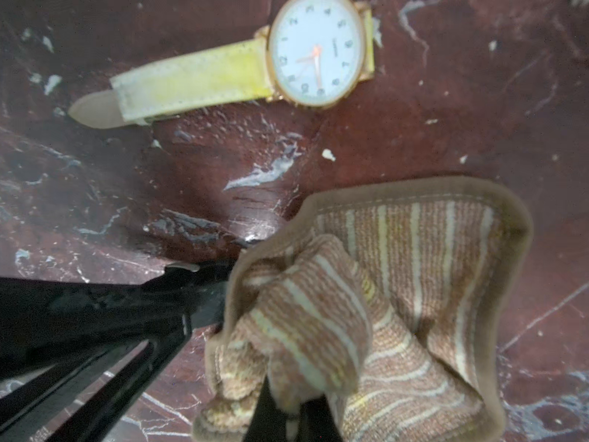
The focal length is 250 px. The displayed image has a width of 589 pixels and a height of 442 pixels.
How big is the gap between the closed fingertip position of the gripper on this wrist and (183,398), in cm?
12.5

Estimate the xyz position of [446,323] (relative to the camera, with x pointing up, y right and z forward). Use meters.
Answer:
(-0.041, 0.064, 0.107)

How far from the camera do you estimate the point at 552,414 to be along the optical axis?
5.00 inches

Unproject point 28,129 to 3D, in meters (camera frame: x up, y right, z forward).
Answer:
(0.041, -0.128, 0.116)

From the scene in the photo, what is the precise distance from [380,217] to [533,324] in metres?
0.08

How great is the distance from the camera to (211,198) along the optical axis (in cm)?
11.4

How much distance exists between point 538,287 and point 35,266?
0.26 metres

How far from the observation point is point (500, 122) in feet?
0.28

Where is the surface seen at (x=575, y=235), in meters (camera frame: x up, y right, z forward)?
(-0.005, 0.106, 0.096)

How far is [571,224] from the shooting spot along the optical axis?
9.5 centimetres

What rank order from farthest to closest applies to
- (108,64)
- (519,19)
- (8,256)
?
(8,256), (108,64), (519,19)

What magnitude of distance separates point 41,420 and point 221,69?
130 mm

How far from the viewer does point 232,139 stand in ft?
0.34

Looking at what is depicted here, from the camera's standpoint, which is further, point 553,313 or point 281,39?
point 553,313

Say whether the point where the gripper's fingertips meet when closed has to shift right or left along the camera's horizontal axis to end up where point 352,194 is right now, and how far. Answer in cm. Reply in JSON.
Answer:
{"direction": "right", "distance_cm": 2.5}

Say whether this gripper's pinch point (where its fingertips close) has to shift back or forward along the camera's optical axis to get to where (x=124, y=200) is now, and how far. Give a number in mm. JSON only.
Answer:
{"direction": "forward", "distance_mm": 26}

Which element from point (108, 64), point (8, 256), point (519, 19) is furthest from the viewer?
point (8, 256)

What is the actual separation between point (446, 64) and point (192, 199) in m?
0.11

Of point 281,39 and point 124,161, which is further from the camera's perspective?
point 124,161

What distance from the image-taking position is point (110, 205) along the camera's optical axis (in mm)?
124

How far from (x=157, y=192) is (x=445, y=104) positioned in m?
0.12

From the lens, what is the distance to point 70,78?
0.340 ft

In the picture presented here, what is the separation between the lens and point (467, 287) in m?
0.10

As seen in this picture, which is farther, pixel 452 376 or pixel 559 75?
pixel 452 376

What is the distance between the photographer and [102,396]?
0.256ft

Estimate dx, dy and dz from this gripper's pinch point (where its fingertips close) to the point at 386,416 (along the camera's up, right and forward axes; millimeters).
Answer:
(-38, 46, 26)

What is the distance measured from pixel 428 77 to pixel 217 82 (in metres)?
0.07
